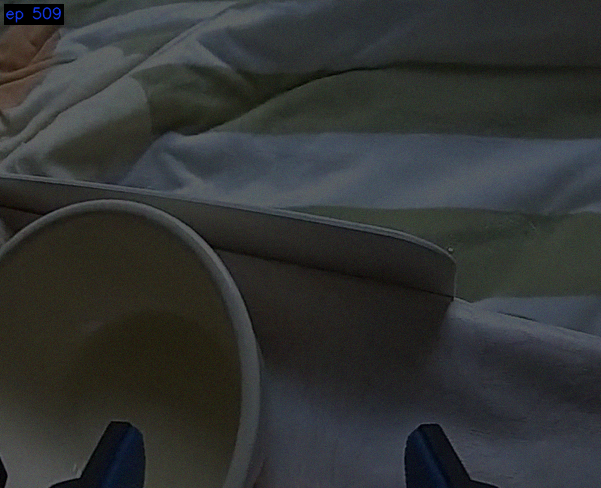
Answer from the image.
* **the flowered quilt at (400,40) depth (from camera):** 41cm
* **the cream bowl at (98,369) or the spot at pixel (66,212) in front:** The spot at pixel (66,212)
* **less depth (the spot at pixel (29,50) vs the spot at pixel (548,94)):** The spot at pixel (548,94)
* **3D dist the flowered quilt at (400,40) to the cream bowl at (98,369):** 35cm
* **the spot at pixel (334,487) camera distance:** 16cm
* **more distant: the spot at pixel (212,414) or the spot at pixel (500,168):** The spot at pixel (500,168)
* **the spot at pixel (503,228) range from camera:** 37cm
